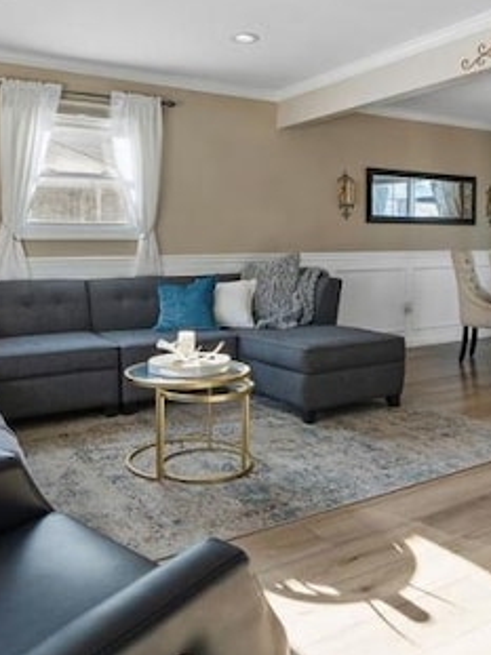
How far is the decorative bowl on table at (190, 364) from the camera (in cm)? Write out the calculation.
Edge pixels: (147, 367), (232, 362)
Real span ≈ 38.7 cm
Span in pixels = √((232 − 147)² + (367 − 362)²) = 85 px
Focal length ≈ 670 px
Distance = focal length × real span / span in pixels = 670 × 38.7 / 85 = 305.0 cm
